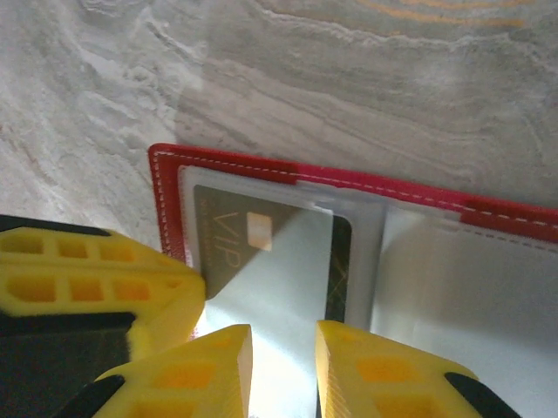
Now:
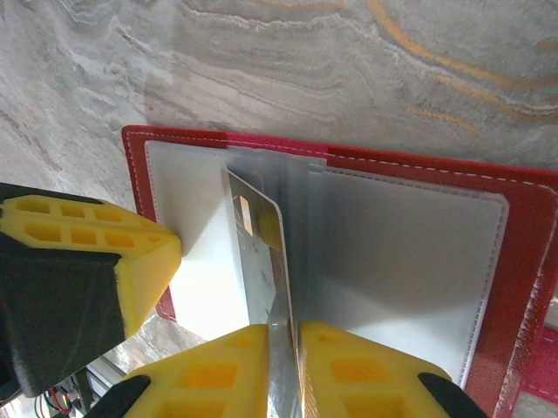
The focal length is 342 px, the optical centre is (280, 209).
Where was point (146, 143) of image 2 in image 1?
[181, 168]
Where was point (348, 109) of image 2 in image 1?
[496, 163]
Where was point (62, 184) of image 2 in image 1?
[56, 200]
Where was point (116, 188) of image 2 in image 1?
[128, 215]
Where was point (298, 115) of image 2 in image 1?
[414, 162]
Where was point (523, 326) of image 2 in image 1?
out of view
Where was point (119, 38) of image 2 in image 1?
[149, 37]
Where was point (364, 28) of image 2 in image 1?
[549, 58]
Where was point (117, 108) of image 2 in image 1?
[139, 122]
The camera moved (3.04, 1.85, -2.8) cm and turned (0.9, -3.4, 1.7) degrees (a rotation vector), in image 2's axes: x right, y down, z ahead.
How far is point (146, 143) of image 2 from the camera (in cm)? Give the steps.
Same point in image 1: (181, 168)
Lens distortion: small
Without the rotation = (181, 168) rotated by (-0.9, 3.4, -1.7) degrees = (202, 177)
Parallax in x = 202 − 146 = 56 px
Pixels from centre = 202 − 280 = -78 px
Depth = (focal length × move right − pixels from centre × move ahead) ÷ parallax = (342 × 3.04 − (-78) × (-2.8)) ÷ 56 = (1039.68 − 218.4) ÷ 56 = 821.28 ÷ 56 = 14.7 cm
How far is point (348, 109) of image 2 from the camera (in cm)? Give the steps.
Same point in image 1: (496, 163)
Lens distortion: small
Without the rotation = (496, 163) rotated by (-0.9, 3.4, -1.7) degrees = (524, 160)
Parallax in x = 524 − 348 = 176 px
Pixels from centre = 524 − 280 = 244 px
Depth = (focal length × move right − pixels from centre × move ahead) ÷ parallax = (342 × 3.04 − 244 × (-2.8)) ÷ 176 = (1039.68 − (-683.2)) ÷ 176 = 1722.88 ÷ 176 = 9.8 cm
